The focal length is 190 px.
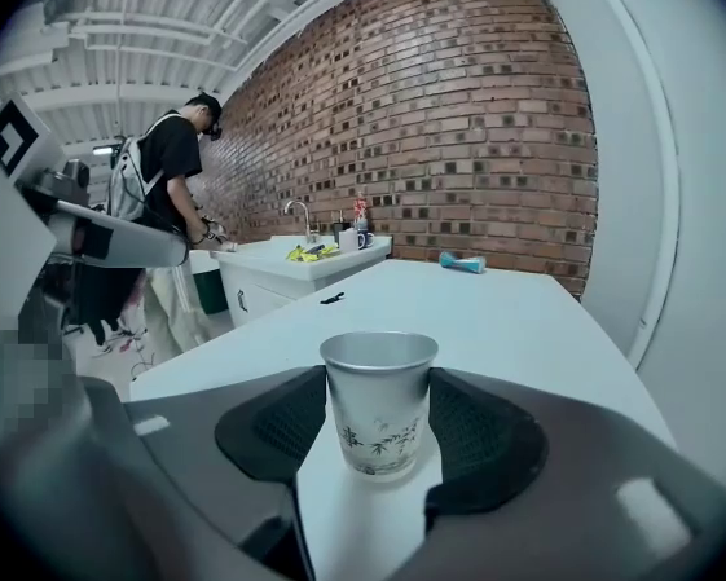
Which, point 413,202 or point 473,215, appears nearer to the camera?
point 473,215

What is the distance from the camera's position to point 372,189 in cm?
85.5

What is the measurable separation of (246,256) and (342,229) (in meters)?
0.448

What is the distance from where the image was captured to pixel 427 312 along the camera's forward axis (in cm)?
34.3

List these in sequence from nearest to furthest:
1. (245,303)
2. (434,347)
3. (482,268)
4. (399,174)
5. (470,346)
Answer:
1. (434,347)
2. (470,346)
3. (482,268)
4. (399,174)
5. (245,303)

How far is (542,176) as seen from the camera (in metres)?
0.456

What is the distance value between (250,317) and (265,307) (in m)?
0.258

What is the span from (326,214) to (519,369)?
109.8cm

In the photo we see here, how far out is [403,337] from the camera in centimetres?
11.9

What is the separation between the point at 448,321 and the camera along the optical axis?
306 millimetres

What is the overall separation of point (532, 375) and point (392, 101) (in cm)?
105.9

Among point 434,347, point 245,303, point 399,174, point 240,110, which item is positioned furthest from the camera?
point 240,110

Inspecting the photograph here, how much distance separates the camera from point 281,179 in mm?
1191

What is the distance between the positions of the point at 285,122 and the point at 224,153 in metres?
1.233

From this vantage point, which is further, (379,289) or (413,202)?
(413,202)

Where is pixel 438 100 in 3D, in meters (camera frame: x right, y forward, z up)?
(0.295, 0.545, 0.767)

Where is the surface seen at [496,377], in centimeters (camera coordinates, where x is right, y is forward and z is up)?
(14.8, 18.4, -10.1)

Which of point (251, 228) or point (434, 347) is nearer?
point (434, 347)

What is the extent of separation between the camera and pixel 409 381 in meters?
0.086

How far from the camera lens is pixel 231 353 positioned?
24.7 cm

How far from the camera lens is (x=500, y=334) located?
0.254m

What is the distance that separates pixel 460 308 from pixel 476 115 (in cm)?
74.7

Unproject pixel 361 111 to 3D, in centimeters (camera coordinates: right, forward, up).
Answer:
(-2.0, 73.5, 87.0)
